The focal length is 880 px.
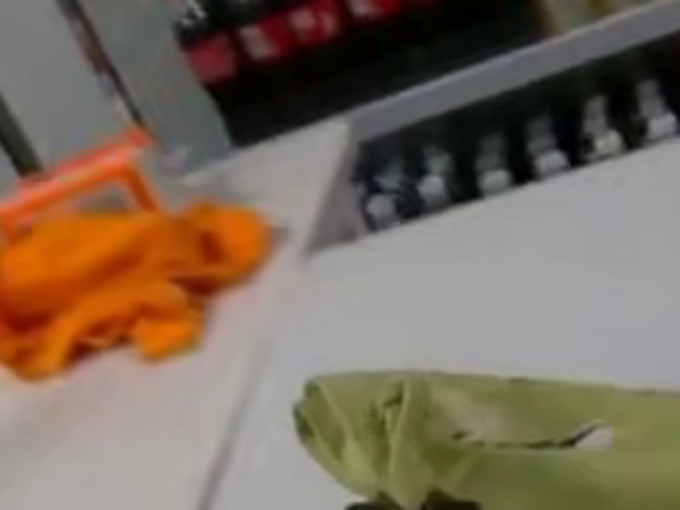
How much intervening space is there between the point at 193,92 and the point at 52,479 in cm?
74.4

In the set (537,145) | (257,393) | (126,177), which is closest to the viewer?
(257,393)

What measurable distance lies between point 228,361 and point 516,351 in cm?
19.7

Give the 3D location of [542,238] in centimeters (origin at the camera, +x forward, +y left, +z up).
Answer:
(51.5, -11.9, 0.9)

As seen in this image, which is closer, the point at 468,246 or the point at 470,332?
the point at 470,332

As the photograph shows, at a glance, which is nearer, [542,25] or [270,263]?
[270,263]

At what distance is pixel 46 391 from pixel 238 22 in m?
0.596

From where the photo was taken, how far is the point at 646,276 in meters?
0.443

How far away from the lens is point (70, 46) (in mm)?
1731

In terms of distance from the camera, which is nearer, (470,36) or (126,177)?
(126,177)

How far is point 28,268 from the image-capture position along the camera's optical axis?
0.679 meters

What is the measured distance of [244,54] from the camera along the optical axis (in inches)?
43.61

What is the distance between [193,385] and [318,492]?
161 millimetres

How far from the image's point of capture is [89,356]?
0.648 m

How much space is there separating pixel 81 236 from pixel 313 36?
0.489 metres

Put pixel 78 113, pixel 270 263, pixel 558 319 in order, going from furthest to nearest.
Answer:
pixel 78 113, pixel 270 263, pixel 558 319

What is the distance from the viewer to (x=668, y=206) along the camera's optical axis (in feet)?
1.606

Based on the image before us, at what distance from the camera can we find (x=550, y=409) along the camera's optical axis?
0.349m

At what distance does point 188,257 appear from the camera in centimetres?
66.7

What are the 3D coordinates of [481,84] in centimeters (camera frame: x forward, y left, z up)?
(105.5, -16.9, 20.1)

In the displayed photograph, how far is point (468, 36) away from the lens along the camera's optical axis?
1062 mm

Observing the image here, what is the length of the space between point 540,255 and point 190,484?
23.1 centimetres

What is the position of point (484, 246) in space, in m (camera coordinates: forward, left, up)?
(0.536, -0.088, 0.004)
